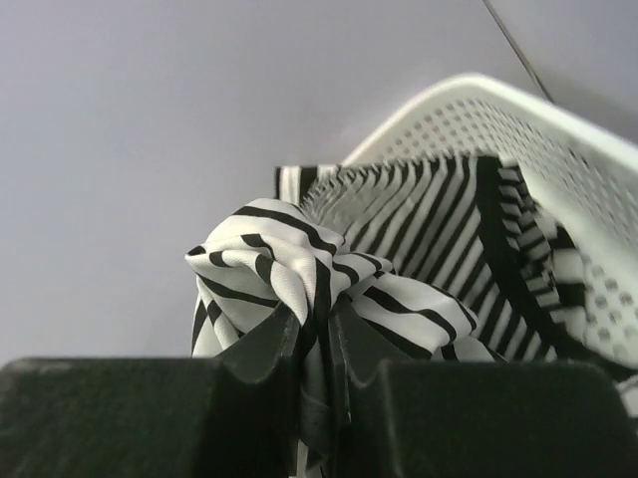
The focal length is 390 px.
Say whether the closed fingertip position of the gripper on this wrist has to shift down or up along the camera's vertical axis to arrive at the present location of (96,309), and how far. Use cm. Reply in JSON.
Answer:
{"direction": "down", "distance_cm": 7.3}

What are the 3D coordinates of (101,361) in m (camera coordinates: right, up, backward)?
(-0.019, -0.011, -0.035)

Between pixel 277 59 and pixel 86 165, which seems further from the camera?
pixel 86 165

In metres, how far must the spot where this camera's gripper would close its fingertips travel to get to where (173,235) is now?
0.362

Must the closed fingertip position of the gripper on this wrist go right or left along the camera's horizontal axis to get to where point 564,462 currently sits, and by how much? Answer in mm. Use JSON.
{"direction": "right", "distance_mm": 20}

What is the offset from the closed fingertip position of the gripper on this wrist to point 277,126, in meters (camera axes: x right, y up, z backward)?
(-0.040, 0.134, -0.237)

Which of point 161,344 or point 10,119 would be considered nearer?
point 10,119

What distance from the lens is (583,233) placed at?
0.880 ft

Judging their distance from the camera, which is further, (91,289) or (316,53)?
(91,289)

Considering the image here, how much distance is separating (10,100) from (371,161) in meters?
0.351

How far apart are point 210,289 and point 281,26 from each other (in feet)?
0.919

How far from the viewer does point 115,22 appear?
32.5 centimetres

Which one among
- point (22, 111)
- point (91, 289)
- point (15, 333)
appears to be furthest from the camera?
point (15, 333)

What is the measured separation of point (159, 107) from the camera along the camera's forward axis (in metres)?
0.372

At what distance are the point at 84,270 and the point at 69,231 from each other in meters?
0.062

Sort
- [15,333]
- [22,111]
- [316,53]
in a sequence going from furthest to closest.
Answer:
[15,333], [22,111], [316,53]

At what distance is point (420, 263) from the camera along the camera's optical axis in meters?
0.224

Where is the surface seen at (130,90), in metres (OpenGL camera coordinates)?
(-0.176, 0.143, -0.361)

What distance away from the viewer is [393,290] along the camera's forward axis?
0.454ft

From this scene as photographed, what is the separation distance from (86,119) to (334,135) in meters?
0.242

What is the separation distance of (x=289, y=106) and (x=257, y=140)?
49 mm

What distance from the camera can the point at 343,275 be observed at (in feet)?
0.406

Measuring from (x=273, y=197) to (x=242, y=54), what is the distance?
152mm

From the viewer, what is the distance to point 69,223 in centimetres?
45.1

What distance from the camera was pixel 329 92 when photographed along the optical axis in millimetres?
365

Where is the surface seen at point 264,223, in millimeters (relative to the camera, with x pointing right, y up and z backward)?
(-19, 7, -135)

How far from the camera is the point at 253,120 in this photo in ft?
1.253
